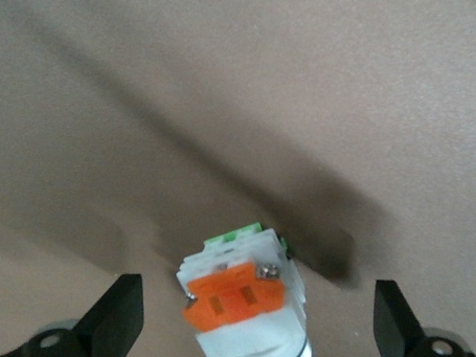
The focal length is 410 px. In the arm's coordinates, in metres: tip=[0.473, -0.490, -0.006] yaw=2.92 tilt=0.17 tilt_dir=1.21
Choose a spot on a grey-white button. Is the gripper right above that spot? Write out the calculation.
Grey-white button: at (246, 297)
Going straight down, the gripper lands at: (259, 303)
Offset right in the image ≈ -0.001 m
Offset up in the image ≈ 0.022 m
Image right, in the arm's axes = (cos(yaw), sin(yaw)) = (cos(2.92), sin(2.92)) = (-0.976, 0.220)
Image up, in the arm's axes = (-sin(yaw), cos(yaw)) = (-0.220, -0.976)
Move = offset right × image right + offset up × image up = -0.001 × (-0.976, 0.220) + 0.022 × (-0.220, -0.976) = (-0.004, -0.022) m
Target = tip + move = (0.473, -0.490) + (-0.004, -0.022) = (0.469, -0.512) m
Length of the move = √((-0.004)² + (-0.022)²) = 0.022 m
Lined up (within 0.02 m)? 0.022 ≥ 0.02, so no
